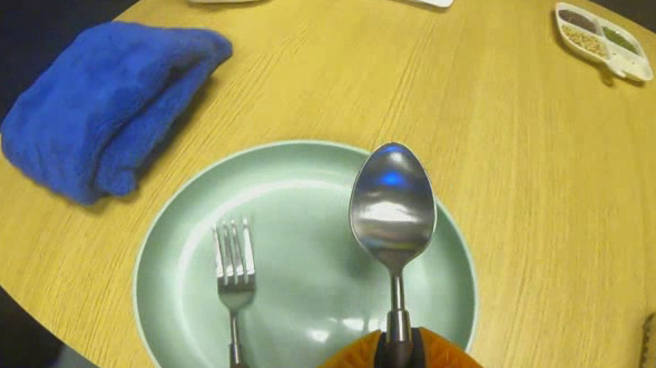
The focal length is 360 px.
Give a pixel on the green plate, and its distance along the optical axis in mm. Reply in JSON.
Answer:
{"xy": [285, 202], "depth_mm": 227}

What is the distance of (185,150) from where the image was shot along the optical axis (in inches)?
10.26

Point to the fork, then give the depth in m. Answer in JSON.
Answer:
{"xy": [233, 286], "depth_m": 0.199}

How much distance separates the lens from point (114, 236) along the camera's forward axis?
22.4 cm

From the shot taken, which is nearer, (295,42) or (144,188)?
(144,188)

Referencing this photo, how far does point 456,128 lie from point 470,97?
0.047 meters

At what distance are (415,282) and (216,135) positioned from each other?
0.612ft

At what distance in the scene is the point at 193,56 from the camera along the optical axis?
0.234 metres

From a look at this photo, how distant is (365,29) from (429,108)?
0.433ft

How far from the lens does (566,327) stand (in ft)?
0.615

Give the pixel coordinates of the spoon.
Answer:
(392,206)

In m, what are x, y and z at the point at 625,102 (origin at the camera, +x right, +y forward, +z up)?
(0.327, 0.302, 0.112)

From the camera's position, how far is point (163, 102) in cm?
22.9

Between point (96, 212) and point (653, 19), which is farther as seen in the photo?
point (653, 19)

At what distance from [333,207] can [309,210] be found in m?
0.015

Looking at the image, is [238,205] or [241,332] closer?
[241,332]

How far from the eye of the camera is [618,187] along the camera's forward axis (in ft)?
0.804

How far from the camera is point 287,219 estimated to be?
0.731 feet

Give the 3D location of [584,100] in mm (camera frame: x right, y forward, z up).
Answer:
(258, 300, 104)

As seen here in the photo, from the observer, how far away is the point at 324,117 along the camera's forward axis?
0.912 ft
